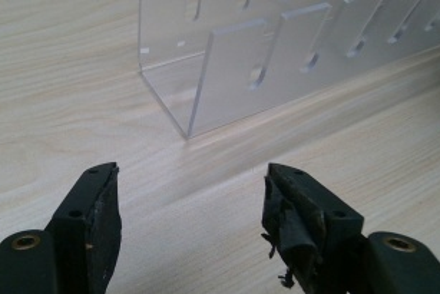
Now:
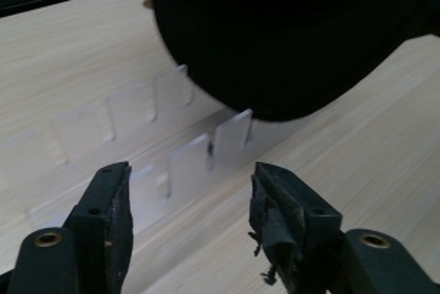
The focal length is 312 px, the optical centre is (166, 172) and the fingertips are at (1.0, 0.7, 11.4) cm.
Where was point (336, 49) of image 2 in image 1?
out of view
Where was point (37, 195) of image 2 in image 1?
[156, 49]
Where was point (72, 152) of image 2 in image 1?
[205, 5]
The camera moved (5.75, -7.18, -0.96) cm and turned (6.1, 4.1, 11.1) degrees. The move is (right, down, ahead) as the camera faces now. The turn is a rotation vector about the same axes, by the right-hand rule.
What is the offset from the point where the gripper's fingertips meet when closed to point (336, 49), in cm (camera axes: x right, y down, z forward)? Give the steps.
Match in image 1: out of view, so can't triangulate
Estimated depth ≈ 16.5 cm
Right of the camera = (x - centre x) * depth / focal length = (336 - 166) * 16.5 / 312 = 9.0 cm
Down from the camera = (y - centre y) * depth / focal length = (49 - 172) * 16.5 / 312 = -6.5 cm
From the fingertips = (right, down, depth) - fingertips = (9.0, -6.5, 16.5) - (1.0, 0.7, 11.4) = (8.0, -7.2, 5.1) cm
Would closing now pinch that exact spot? no
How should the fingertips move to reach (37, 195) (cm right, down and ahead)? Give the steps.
Match in image 1: (156, 49)
Lens distortion: small
Without the rotation = (156, 49) rotated by (-6.1, -4.1, -11.1) degrees = (115, 91)
Parallax in y = 91 - 195 = -104 px
Pixels from centre = 91 - 172 = -81 px
Depth = (focal length * move down - pixels from centre * move ahead) / parallax = (312 * (-7.18) - (-81) * (-0.96)) / (-104) = (-2240.16 - 77.76) / (-104) = -2317.92 / (-104) = 22.3 cm
Right of the camera = (x - centre x) * depth / focal length = (37 - 166) * 22.3 / 312 = -9.2 cm
Down from the camera = (y - centre y) * depth / focal length = (195 - 172) * 22.3 / 312 = 1.6 cm
From the fingertips = (right, down, depth) - fingertips = (-9.2, 1.6, 22.3) - (1.0, 0.7, 11.4) = (-10.2, 0.9, 10.9) cm
Would closing now pinch that exact spot? no
